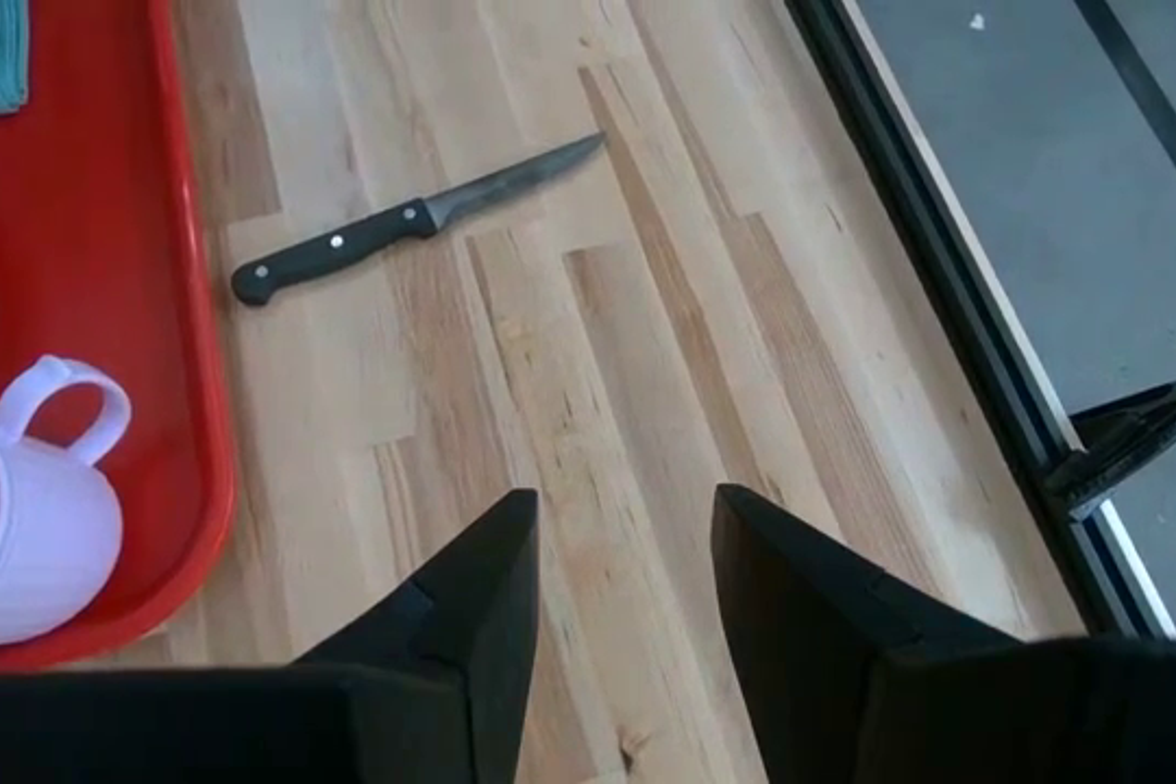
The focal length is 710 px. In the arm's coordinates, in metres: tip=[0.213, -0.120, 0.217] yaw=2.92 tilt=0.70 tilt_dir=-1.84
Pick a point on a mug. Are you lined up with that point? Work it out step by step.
Mug: pixel (22, 530)
Going straight down, the gripper lands at: (556, 603)
Offset right in the image ~ -0.188 m
Offset up in the image ~ 0.017 m
Image right, in the arm's axes = (cos(yaw), sin(yaw)) = (cos(2.92), sin(2.92)) = (-0.976, 0.220)
Image up, in the arm's axes = (-sin(yaw), cos(yaw)) = (-0.220, -0.976)
Move = offset right * image right + offset up * image up = -0.188 * (-0.976, 0.220) + 0.017 * (-0.220, -0.976) = (0.180, -0.058) m
New position = tip + move = (0.213, -0.120) + (0.180, -0.058) = (0.393, -0.178) m
Distance to move = sqrt(0.180**2 + (-0.058)**2) = 0.189 m
Lined up (within 0.02 m)? 0.189 >= 0.02, so no
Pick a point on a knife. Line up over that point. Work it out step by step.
Knife: pixel (312, 260)
Going straight down, the gripper lands at: (556, 603)
Offset right in the image ~ -0.124 m
Offset up in the image ~ 0.163 m
Image right, in the arm's axes = (cos(yaw), sin(yaw)) = (cos(2.92), sin(2.92)) = (-0.976, 0.220)
Image up, in the arm's axes = (-sin(yaw), cos(yaw)) = (-0.220, -0.976)
Move = offset right * image right + offset up * image up = -0.124 * (-0.976, 0.220) + 0.163 * (-0.220, -0.976) = (0.085, -0.186) m
New position = tip + move = (0.213, -0.120) + (0.085, -0.186) = (0.298, -0.306) m
Distance to move = sqrt(0.085**2 + (-0.186)**2) = 0.205 m
Lined up already (within 0.02 m)? 0.205 >= 0.02, so no
